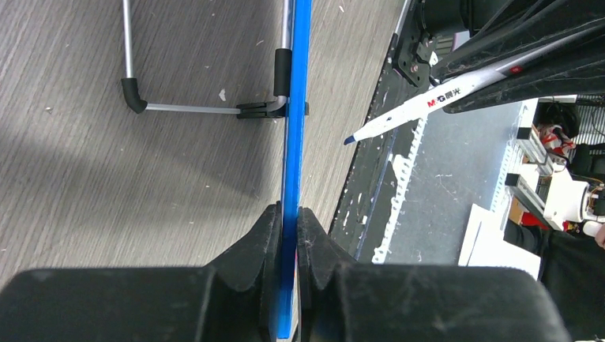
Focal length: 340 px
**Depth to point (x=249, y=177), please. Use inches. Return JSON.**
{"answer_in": 13}

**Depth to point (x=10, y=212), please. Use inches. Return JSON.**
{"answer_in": 8}

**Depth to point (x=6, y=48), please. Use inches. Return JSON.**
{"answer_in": 8}

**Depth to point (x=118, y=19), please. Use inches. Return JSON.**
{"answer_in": 9}

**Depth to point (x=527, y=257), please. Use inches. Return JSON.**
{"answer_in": 36}

